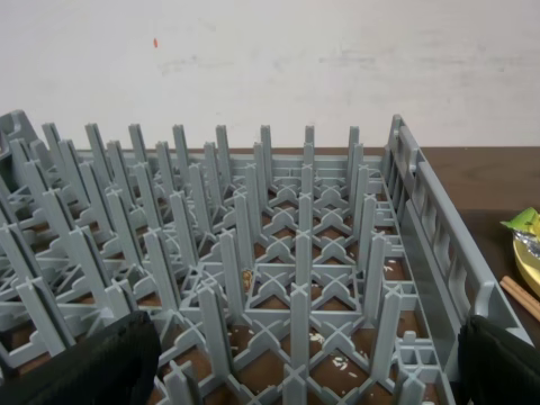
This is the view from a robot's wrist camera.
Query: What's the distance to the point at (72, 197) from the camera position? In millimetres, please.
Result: 461 mm
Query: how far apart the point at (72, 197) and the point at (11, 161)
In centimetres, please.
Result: 9.5 cm
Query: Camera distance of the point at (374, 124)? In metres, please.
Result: 0.587 m
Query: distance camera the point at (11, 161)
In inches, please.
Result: 19.0 in
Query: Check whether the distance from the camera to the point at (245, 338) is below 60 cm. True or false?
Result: True
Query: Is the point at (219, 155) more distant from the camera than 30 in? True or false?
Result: False
